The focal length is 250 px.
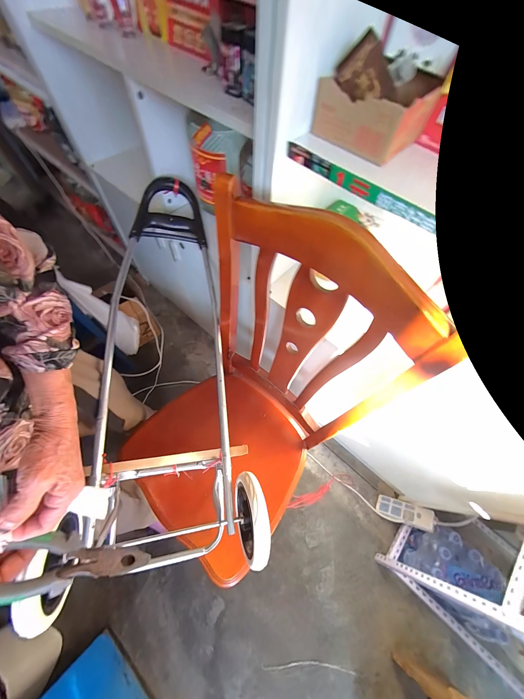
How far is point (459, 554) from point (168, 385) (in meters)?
1.261

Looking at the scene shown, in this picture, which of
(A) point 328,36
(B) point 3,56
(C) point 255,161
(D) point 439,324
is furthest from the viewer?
(B) point 3,56

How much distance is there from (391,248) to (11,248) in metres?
0.680

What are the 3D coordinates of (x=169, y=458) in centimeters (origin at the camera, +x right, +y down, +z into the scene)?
(-18.6, 21.9, 49.1)

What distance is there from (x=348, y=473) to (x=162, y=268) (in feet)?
4.033

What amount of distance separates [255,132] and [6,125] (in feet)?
6.223

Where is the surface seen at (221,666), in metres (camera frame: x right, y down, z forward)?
(-0.127, 0.996, 0.770)

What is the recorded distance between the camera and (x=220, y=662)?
2.538ft

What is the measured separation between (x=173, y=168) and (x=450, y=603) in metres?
1.839

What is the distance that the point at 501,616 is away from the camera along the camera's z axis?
495 mm

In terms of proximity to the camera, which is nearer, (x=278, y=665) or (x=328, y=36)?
(x=328, y=36)

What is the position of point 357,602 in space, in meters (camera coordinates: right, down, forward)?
(0.332, 0.874, 0.848)

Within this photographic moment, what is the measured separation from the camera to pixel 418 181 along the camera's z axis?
1.493 feet

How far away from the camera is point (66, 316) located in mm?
303

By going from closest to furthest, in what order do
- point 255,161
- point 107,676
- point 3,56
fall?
point 255,161 < point 107,676 < point 3,56

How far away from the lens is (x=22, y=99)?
1261mm

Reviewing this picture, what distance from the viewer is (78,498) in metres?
0.375

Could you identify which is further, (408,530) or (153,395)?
(153,395)

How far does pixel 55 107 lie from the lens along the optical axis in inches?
37.27

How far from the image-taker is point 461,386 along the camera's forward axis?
0.650 m

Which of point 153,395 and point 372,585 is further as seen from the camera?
point 153,395

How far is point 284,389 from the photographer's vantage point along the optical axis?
0.665 meters

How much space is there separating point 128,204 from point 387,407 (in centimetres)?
129.3
